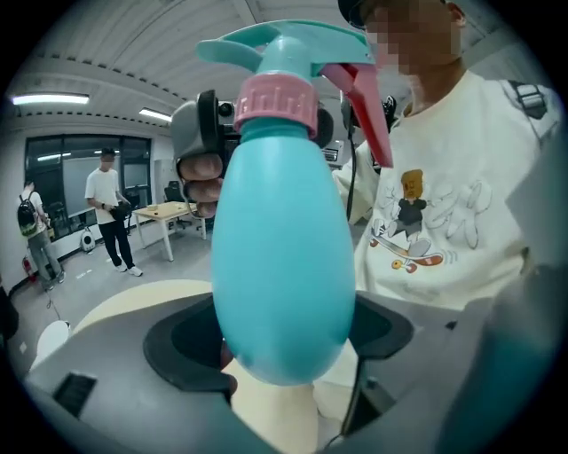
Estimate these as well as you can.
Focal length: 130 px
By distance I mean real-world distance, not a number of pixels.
What's the spatial distance between pixel (186, 289) and pixel (406, 208)?
Answer: Approx. 89.4 cm.
What's the distance from my viewpoint to pixel (186, 289)?
Answer: Approx. 57.4 cm.
In this picture, how far from the camera is pixel (406, 208)?
Answer: Approx. 18.6 cm.
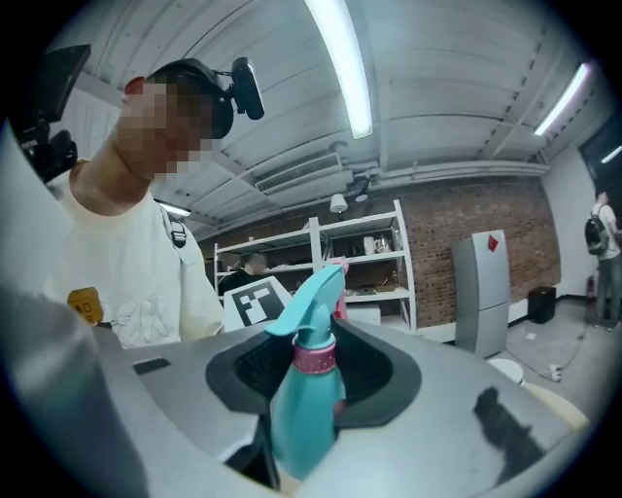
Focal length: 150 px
What's the spatial distance between pixel (401, 186) and pixel (244, 147)?
Answer: Approx. 242.5 cm.
What's the distance from my viewpoint to pixel (401, 186)?
Answer: Approx. 212.4 cm.
In this picture, how far from the camera is pixel (336, 246)?
Answer: Approx. 235.0 cm.
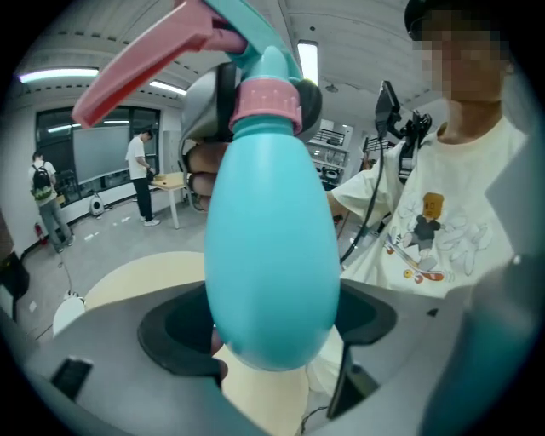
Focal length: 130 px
What's the spatial distance between pixel (171, 273) and pixel (386, 275)?
Answer: Approx. 82.2 cm.
What's the distance from my viewpoint to pixel (199, 259)?
Answer: Approx. 66.1 cm.
In this picture, how far from the camera is pixel (195, 265)?
Answer: Approx. 61.6 cm.
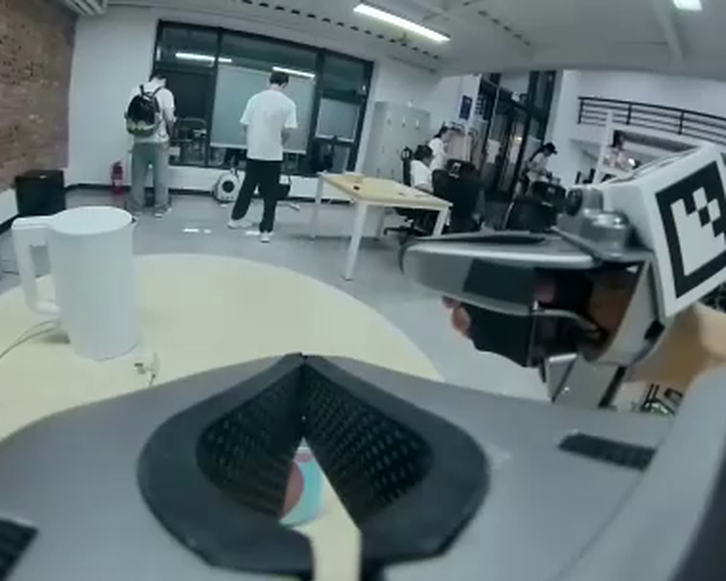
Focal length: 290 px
What's the spatial distance between pixel (256, 289) and pixel (117, 381)?
Answer: Approx. 41.9 cm.
What's the distance from my viewpoint to pixel (193, 335)?
Answer: Approx. 53.6 cm.
In this picture, how far from the camera is pixel (48, 94)?
Answer: Approx. 158.8 cm.
